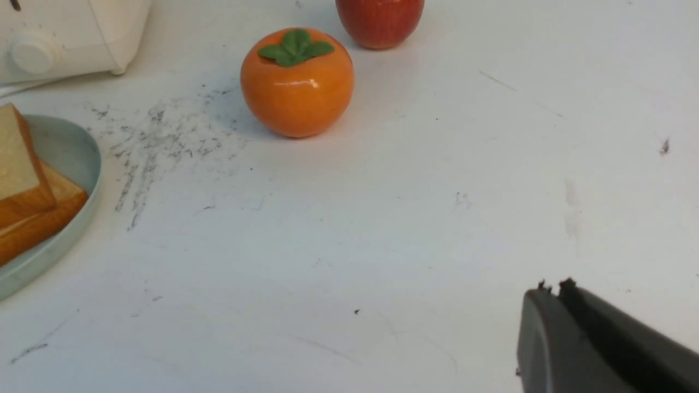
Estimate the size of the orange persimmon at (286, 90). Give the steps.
Physical size ≈ 7.9 cm
Edge pixels: (258, 119), (337, 41)
Size in the image = √((337 - 258)² + (119 - 41)²) = 111 px
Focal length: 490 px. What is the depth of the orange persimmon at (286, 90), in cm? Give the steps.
Distance from the camera = focal length · physical size / size in the image = 490 · 7.9 / 111 = 34.9 cm
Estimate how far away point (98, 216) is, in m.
0.317
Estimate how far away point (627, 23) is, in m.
0.488
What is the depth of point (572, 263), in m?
0.277
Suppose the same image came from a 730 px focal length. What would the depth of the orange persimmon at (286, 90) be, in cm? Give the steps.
Distance from the camera = focal length · physical size / size in the image = 730 · 7.9 / 111 = 52.0 cm
